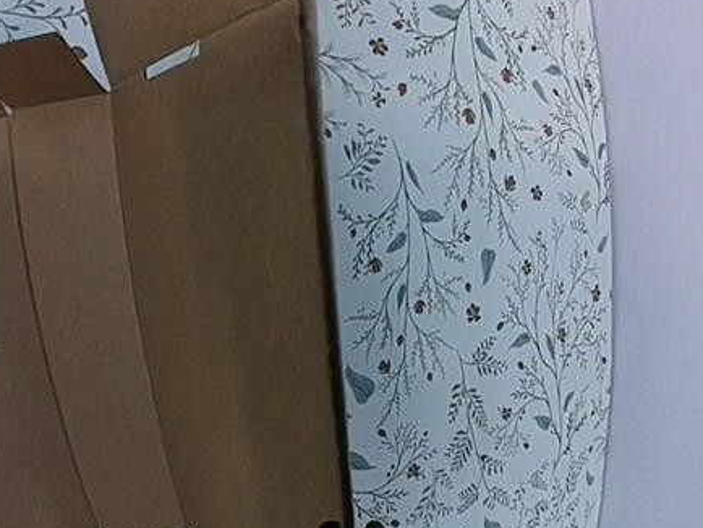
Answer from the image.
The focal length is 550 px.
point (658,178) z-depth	0.54 m
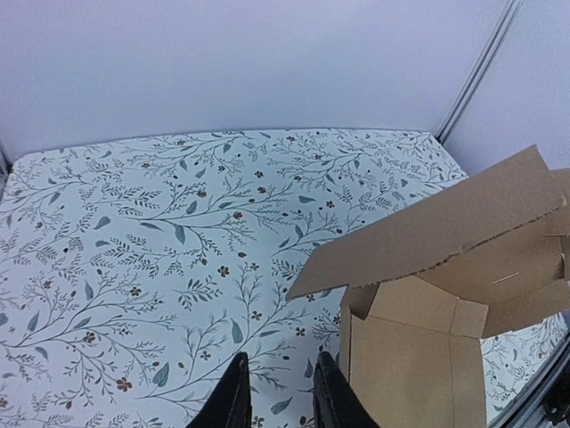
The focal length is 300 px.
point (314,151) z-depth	0.65 m
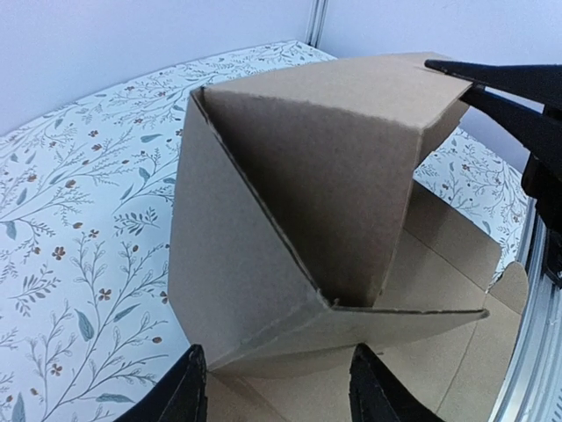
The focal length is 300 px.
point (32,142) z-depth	0.36 m
